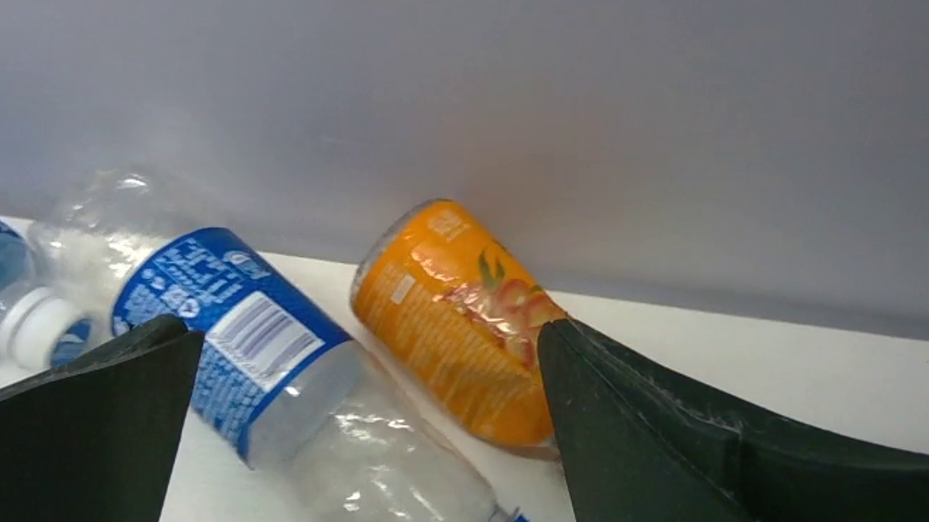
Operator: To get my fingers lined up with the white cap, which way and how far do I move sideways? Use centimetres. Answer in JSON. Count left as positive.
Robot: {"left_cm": 13.0}
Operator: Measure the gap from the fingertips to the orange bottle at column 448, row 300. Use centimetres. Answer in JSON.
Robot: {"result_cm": 6.8}
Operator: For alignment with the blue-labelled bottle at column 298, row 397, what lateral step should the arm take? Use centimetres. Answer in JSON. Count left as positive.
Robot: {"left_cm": 2.3}
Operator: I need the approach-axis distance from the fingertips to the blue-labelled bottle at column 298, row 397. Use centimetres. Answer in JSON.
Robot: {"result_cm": 0.9}
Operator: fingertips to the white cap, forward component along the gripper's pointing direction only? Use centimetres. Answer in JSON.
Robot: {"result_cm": 5.0}
